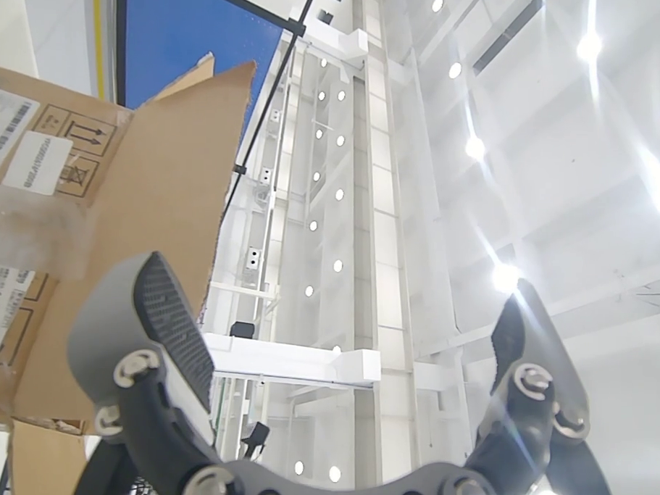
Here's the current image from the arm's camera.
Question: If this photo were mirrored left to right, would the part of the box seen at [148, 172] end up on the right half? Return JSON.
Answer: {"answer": "yes"}

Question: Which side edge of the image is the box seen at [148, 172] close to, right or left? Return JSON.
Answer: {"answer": "left"}

